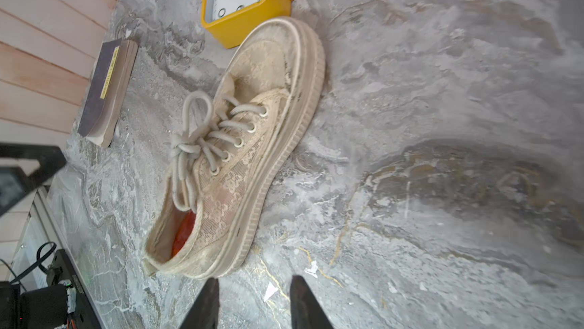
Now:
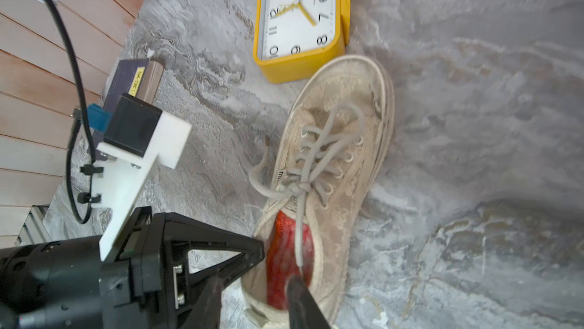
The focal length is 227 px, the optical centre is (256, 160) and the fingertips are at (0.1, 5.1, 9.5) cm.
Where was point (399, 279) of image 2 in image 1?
[329, 228]
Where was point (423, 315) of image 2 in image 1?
[349, 262]
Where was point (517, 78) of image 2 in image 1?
[451, 12]
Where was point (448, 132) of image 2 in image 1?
[382, 77]
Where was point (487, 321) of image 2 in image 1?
[406, 265]
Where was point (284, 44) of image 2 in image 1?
[231, 4]
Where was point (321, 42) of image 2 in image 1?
out of view
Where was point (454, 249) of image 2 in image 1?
[380, 195]
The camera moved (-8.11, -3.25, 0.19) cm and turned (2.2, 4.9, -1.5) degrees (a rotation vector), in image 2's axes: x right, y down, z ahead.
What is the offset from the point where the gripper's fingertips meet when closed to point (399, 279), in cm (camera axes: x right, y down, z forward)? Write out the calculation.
Match in image 1: (329, 228)
Lens distortion: small
Corrected for the turn = (329, 228) rotated by (-2.2, -4.9, 1.5) degrees = (307, 238)
Shift in x = 307 - 399 = -92 px
Pixels from centre = 307 - 256 = 51 px
Depth = (focal length * move right - pixels from centre * move ahead) / shift = (227 * (-8.11) - 51 * 0.19) / (-92) = (-1840.97 - 9.69) / (-92) = -1850.66 / (-92) = 20.1 cm
Right of the camera: about 12.7 cm
Down from the camera: about 9.8 cm
Offset = (right, down, depth) - fingertips = (12.7, 9.8, 20.1) - (0.1, 5.1, 9.5) = (12.6, 4.7, 10.6) cm
Between the fingers? no
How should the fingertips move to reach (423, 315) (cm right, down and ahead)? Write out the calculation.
Match in image 1: (349, 262)
Lens distortion: small
Corrected for the turn = (349, 262) rotated by (-2.2, -4.9, 1.5) degrees = (326, 272)
Shift in x = 326 - 423 = -97 px
Pixels from centre = 326 - 256 = 70 px
Depth = (focal length * move right - pixels from centre * move ahead) / shift = (227 * (-8.11) - 70 * 0.19) / (-97) = (-1840.97 - 13.3) / (-97) = -1854.27 / (-97) = 19.1 cm
Right of the camera: about 14.1 cm
Down from the camera: about 12.1 cm
Offset = (right, down, depth) - fingertips = (14.1, 12.1, 19.1) - (0.1, 5.1, 9.5) = (14.0, 7.0, 9.6) cm
Between the fingers? no
